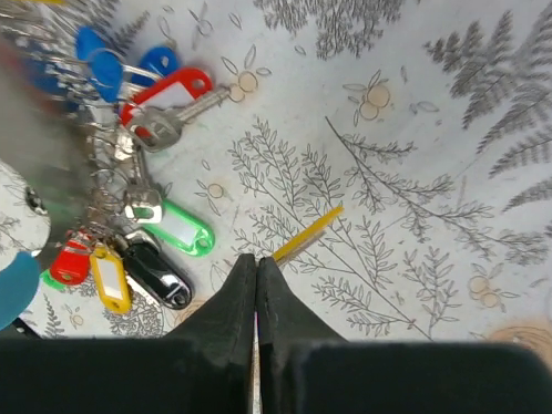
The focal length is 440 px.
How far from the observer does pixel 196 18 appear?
20.0cm

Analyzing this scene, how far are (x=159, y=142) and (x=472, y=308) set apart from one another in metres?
0.18

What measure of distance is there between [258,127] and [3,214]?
0.574 ft

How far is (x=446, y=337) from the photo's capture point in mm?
228

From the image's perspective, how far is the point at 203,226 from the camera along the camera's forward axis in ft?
0.77

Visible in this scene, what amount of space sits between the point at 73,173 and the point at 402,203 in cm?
16.5

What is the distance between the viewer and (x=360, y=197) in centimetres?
21.3

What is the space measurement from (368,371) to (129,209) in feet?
0.73

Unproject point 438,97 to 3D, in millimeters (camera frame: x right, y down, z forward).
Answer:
(70, -47, 191)

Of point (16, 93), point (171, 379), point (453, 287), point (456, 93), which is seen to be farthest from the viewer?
point (453, 287)

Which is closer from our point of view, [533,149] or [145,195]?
[533,149]

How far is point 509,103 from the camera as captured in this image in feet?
0.61

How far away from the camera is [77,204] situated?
8.92 inches

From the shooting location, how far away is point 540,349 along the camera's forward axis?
0.22 metres

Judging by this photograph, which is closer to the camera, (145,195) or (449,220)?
(449,220)

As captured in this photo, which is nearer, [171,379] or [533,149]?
[171,379]

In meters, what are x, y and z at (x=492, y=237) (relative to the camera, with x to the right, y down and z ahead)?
(0.102, 0.014, 0.206)

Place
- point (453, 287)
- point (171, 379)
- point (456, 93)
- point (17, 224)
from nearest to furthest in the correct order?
point (171, 379) → point (456, 93) → point (453, 287) → point (17, 224)

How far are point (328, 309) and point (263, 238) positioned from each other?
53 millimetres

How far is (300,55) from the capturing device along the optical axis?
0.20 metres

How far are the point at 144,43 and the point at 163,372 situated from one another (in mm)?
207

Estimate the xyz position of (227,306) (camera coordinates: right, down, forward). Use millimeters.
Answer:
(-11, 22, 96)

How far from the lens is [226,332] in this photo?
0.265 ft
